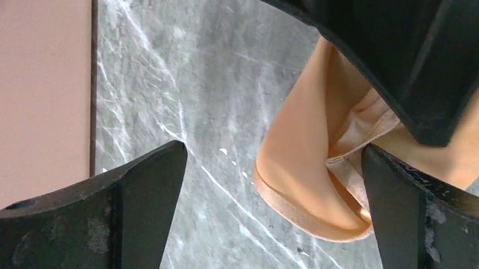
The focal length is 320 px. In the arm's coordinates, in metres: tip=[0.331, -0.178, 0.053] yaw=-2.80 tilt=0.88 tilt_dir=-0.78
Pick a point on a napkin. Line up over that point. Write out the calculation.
Napkin: pixel (299, 145)
Where the gripper would land: (287, 141)
Gap right in the image ≈ 0.007 m
Gap up in the image ≈ -0.001 m
Image right, in the arm's axes = (cos(yaw), sin(yaw)) = (cos(-2.80), sin(-2.80)) = (-0.942, -0.335)
Image up, in the arm's axes = (-sin(yaw), cos(yaw)) = (0.335, -0.942)
Move = gap right × image right + gap up × image up = 0.007 × (-0.942, -0.335) + (-0.001) × (0.335, -0.942) = (-0.007, -0.001) m
New position = tip + move = (0.331, -0.178) + (-0.007, -0.001) = (0.324, -0.179) m
Length of the move = √((-0.007)² + (-0.001)²) = 0.007 m
Already lined up (within 0.02 m)? 0.007 < 0.02, so yes
